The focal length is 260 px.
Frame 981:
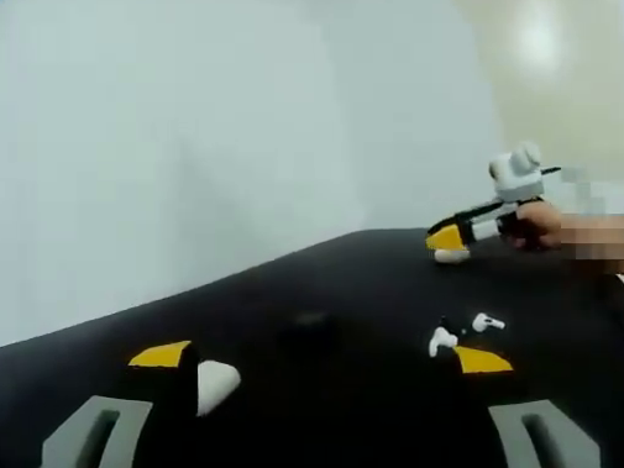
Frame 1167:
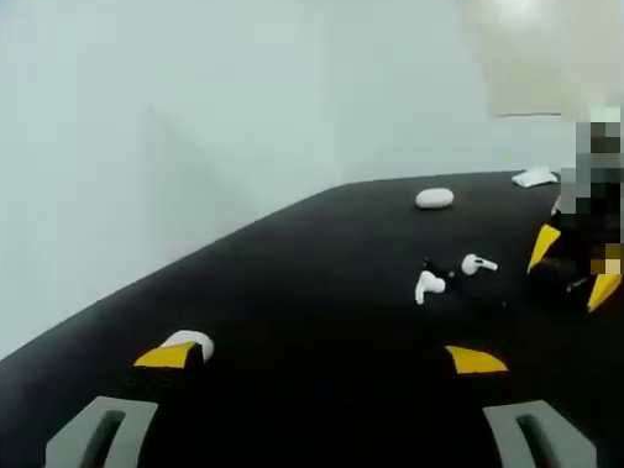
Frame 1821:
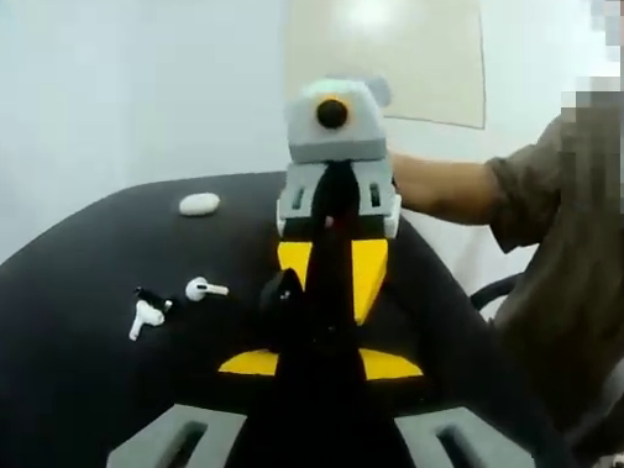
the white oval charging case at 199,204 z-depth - 35.7 cm
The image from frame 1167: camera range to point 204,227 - 50.4 cm
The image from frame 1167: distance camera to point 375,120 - 69.4 cm
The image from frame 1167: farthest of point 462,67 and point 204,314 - Point 462,67
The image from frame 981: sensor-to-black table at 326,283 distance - 41.9 cm
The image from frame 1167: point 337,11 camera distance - 59.3 cm
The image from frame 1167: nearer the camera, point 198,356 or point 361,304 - Point 198,356
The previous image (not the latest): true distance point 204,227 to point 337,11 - 74.4 cm
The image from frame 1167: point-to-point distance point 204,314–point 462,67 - 74.6 cm
